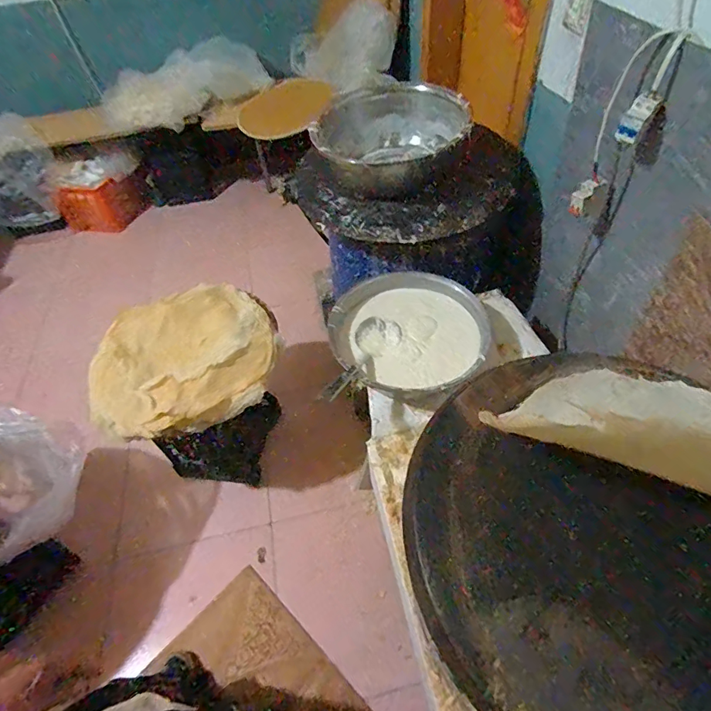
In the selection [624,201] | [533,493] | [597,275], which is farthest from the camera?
[597,275]

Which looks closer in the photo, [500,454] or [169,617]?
[500,454]

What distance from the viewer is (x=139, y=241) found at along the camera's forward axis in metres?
1.714

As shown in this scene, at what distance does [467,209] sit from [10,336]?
69.74 inches

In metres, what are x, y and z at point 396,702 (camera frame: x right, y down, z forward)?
(0.105, 0.886, 1.167)

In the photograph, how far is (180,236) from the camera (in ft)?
5.508

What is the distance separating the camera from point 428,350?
105.5 cm

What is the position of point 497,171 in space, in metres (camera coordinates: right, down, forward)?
(0.352, -0.458, 1.090)

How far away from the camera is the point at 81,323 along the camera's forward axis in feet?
6.091

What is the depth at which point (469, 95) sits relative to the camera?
1.382 m

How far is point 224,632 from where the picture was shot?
1.299 m

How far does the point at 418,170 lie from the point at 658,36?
0.505 m

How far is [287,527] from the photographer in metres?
1.488

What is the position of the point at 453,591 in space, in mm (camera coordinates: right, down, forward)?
(118, 284, 544)

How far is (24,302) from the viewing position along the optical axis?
175.3cm

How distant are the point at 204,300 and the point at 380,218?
2.080ft

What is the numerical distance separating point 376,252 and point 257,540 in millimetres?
993

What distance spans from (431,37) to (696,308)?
0.925 m

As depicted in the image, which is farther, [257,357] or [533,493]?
[257,357]

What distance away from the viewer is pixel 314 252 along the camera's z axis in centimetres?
173.7

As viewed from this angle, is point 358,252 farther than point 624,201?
Yes

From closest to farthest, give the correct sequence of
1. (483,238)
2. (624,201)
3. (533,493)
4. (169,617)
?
(533,493) < (624,201) < (483,238) < (169,617)

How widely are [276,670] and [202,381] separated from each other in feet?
2.619
